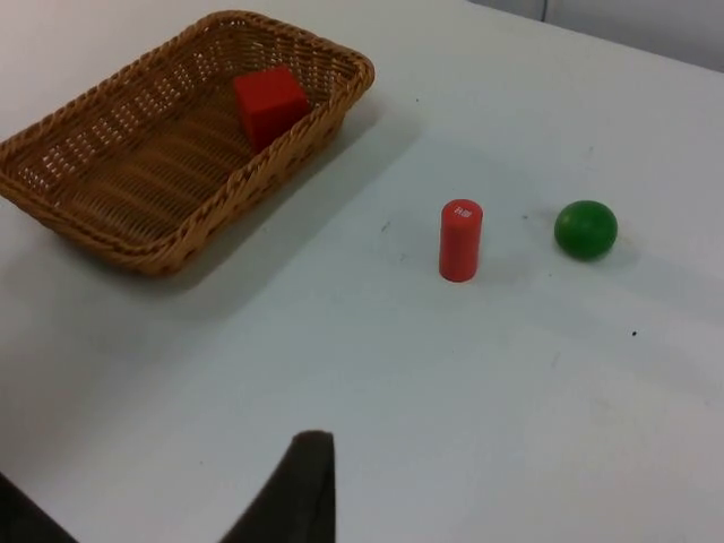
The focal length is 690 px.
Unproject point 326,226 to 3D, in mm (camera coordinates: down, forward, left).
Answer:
(-54, 568, 29)

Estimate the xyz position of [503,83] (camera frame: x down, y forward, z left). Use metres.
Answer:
(-0.209, 0.693, -0.142)

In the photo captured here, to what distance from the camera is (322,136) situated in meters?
0.608

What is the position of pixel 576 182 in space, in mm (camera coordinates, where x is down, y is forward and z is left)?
(-93, 589, -183)

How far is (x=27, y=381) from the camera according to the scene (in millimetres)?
477

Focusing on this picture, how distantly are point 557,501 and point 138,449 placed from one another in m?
0.258

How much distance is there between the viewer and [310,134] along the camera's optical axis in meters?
0.566

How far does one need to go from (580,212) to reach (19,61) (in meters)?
0.616

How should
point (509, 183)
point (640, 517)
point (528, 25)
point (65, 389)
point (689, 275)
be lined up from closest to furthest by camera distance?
1. point (640, 517)
2. point (65, 389)
3. point (689, 275)
4. point (509, 183)
5. point (528, 25)

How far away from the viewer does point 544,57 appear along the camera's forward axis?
2.367ft

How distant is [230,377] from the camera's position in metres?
0.472

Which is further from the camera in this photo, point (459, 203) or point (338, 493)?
point (459, 203)

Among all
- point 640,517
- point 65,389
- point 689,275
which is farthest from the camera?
point 689,275

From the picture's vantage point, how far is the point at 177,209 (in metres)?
0.571

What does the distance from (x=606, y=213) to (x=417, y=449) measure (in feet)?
0.748

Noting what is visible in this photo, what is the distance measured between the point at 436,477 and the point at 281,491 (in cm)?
34.0

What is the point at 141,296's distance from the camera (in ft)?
1.721

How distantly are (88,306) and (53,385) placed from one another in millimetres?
71

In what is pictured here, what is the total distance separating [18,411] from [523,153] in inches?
17.80

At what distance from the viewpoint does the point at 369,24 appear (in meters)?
0.784

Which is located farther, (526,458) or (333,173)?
(333,173)

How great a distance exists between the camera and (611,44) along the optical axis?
0.732 meters

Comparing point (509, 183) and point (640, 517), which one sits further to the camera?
point (509, 183)
